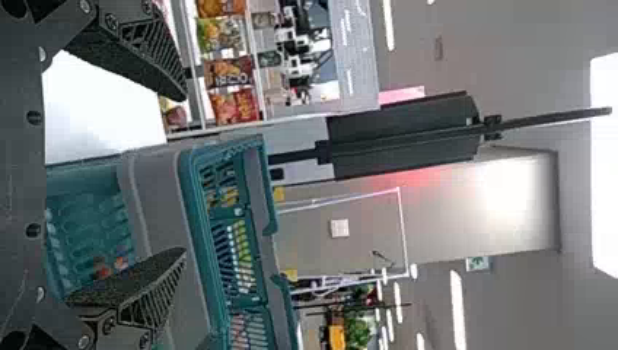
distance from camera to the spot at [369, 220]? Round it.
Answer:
Approximately 7 feet
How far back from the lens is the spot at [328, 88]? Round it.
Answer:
Approximately 23 feet
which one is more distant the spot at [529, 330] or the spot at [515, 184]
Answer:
The spot at [529, 330]
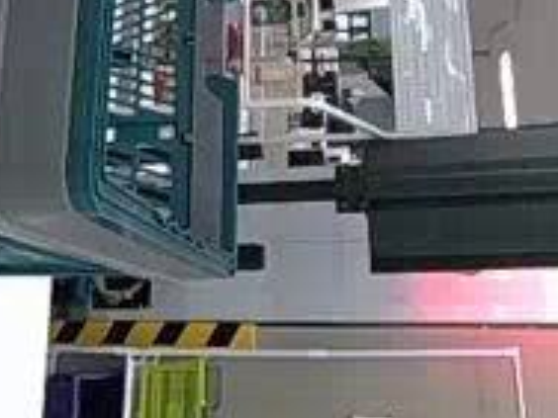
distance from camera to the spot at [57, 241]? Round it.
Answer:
Approximately 1 foot
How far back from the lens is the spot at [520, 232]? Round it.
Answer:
Approximately 5 feet
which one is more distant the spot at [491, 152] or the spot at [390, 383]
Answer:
The spot at [390, 383]
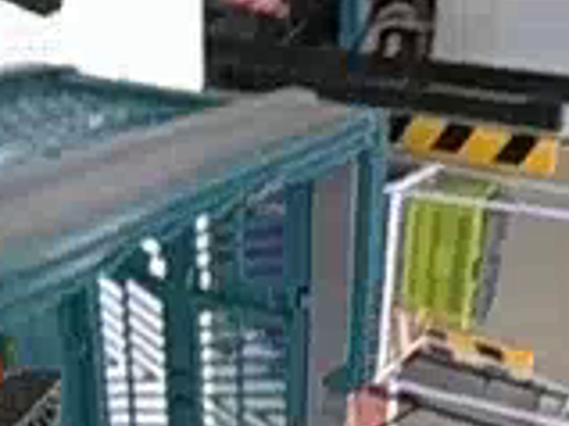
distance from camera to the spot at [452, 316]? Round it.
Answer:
Approximately 7 feet
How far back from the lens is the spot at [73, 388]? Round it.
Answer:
Approximately 2 feet
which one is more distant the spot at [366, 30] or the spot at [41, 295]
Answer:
The spot at [366, 30]
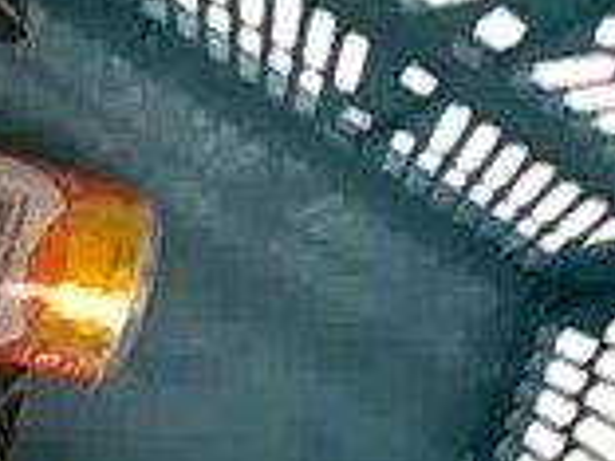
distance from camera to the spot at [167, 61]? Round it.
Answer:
Approximately 1 foot
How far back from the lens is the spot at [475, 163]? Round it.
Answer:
Approximately 1 foot
